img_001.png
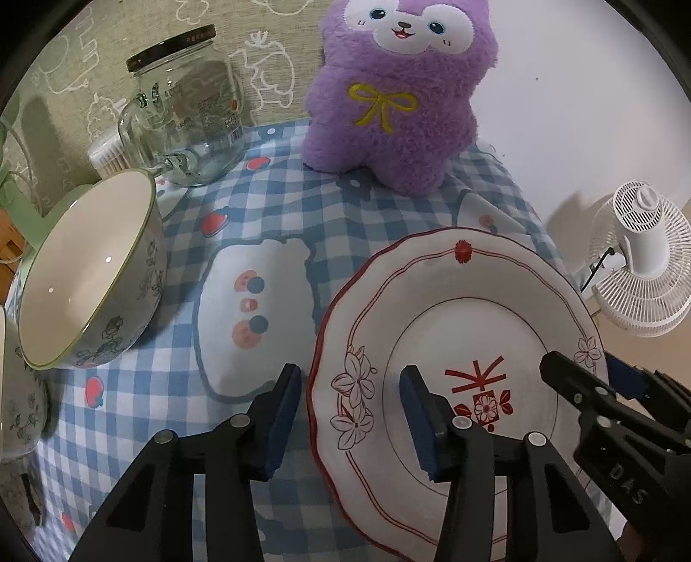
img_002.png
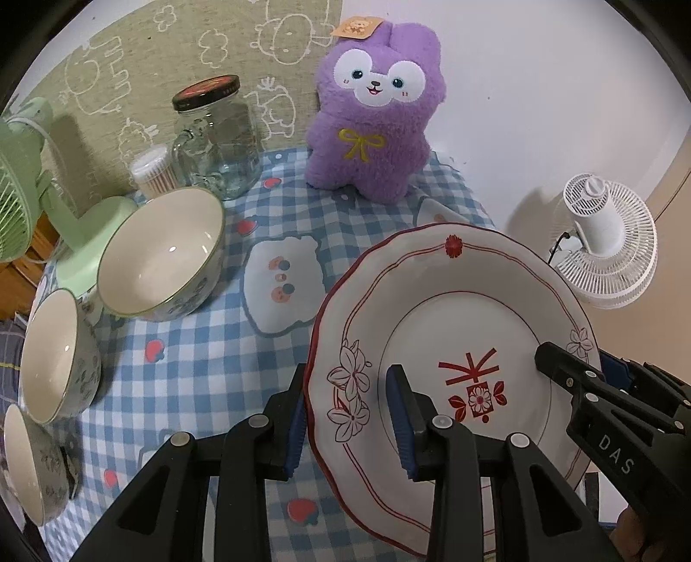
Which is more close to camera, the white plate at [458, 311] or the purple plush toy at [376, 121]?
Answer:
The white plate
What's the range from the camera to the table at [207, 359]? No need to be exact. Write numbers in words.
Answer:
Nineteen centimetres
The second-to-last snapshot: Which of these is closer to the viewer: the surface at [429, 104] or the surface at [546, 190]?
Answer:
The surface at [429, 104]
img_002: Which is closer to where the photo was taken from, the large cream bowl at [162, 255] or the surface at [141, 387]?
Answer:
The surface at [141, 387]
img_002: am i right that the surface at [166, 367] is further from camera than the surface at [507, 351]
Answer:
Yes
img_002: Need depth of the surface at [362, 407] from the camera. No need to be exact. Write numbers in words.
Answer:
Ten centimetres
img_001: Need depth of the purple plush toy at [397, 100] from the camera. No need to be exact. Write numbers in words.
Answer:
Thirteen centimetres
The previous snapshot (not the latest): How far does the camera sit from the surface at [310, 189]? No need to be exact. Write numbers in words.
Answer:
Nineteen centimetres
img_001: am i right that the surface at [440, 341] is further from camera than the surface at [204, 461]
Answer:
Yes
